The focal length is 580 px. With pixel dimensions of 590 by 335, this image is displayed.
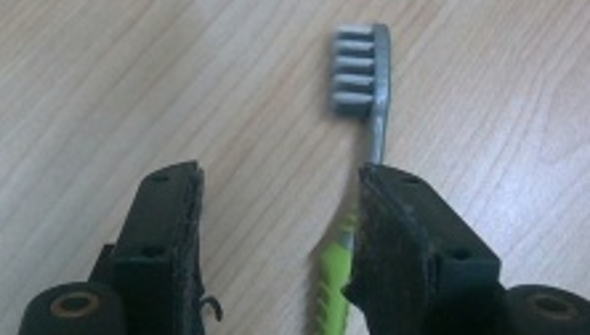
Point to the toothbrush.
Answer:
[341, 275]

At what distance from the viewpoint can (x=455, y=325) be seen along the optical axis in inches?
3.09

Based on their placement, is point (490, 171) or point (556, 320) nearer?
point (556, 320)

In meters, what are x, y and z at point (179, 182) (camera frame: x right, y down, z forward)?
(-0.020, 0.003, 0.099)

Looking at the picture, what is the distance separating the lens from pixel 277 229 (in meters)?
0.173

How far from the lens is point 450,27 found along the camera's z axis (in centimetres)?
19.4

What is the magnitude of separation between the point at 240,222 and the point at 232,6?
6.9cm

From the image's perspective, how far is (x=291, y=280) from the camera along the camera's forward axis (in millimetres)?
171

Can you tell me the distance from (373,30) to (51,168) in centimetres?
10.5

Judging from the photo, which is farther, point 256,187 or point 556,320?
point 256,187

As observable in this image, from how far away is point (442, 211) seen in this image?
91 mm

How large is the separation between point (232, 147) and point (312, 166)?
2.5 cm

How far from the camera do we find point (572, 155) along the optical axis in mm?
191

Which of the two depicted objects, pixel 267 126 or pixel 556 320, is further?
pixel 267 126

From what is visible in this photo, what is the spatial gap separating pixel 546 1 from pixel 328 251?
11.0 centimetres

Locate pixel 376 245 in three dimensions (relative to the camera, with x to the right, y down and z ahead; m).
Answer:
(0.013, 0.013, 0.098)

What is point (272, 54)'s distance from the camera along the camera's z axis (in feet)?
0.603

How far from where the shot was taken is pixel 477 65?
192 millimetres
